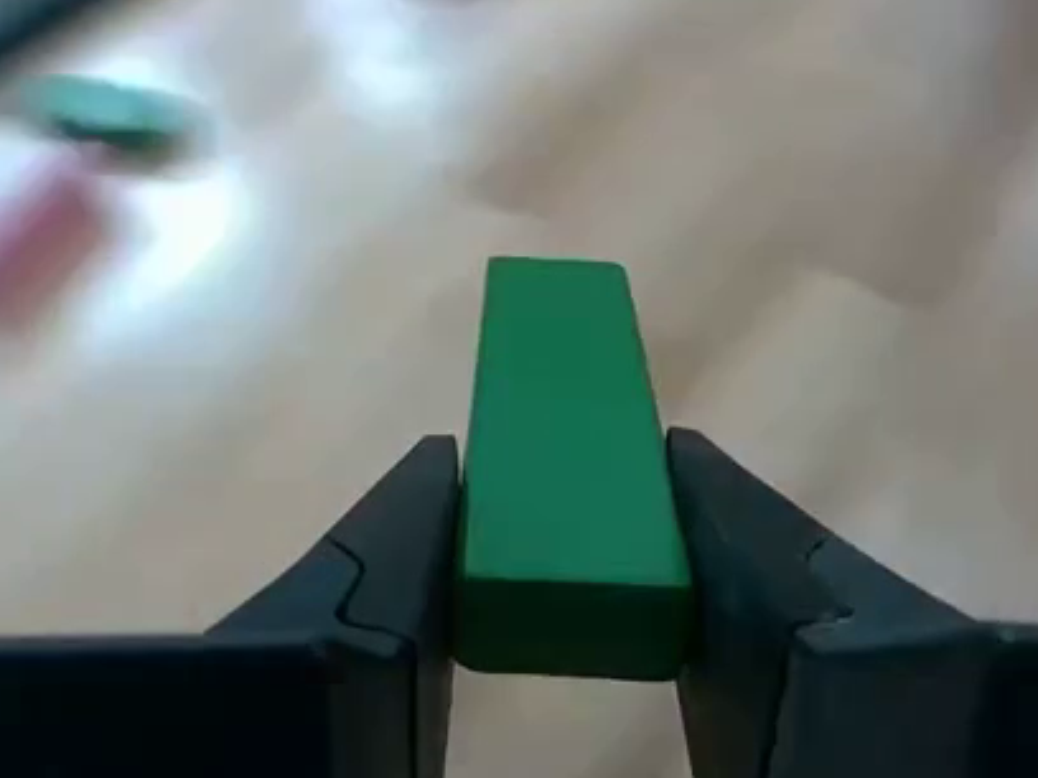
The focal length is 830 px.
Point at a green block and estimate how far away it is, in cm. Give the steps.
Location: (573, 443)
Opposite edges: (463, 462), (666, 473)
Span in the image = sqrt((666 - 463)^2 + (473 - 462)^2) = 203 px
Physical span ≈ 2.3 cm
Depth = focal length * physical span / span in the image = 830 * 2.3 / 203 = 9.4 cm
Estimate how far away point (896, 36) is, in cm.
31.4
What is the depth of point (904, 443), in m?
0.216
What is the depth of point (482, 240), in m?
0.281
